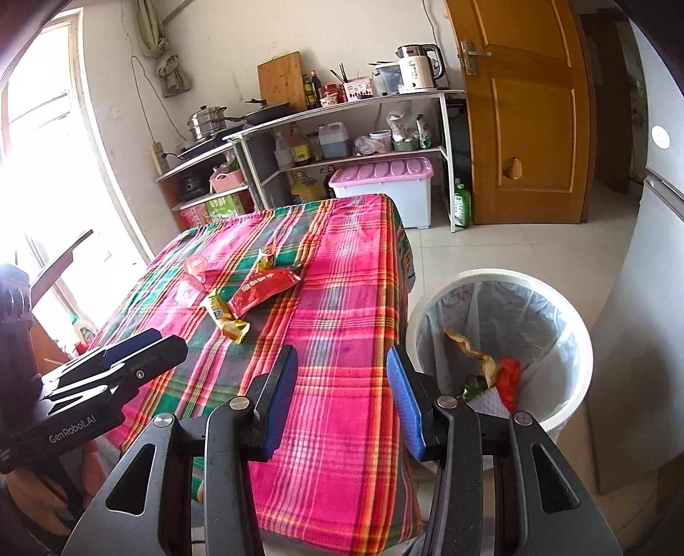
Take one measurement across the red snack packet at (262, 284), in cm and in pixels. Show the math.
True size ≈ 9.5 cm
Edges: (228, 306), (289, 269)
Apparent size = sqrt((289 - 228)^2 + (306 - 269)^2) = 71 px
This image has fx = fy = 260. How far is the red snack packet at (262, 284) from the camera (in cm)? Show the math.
Distance = focal length * true size / apparent size = 260 * 9.5 / 71 = 34.8 cm
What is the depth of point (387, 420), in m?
0.186
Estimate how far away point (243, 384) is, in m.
0.239
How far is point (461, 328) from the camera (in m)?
0.386
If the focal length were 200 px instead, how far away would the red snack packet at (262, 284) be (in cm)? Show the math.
Distance = focal length * true size / apparent size = 200 * 9.5 / 71 = 26.8 cm
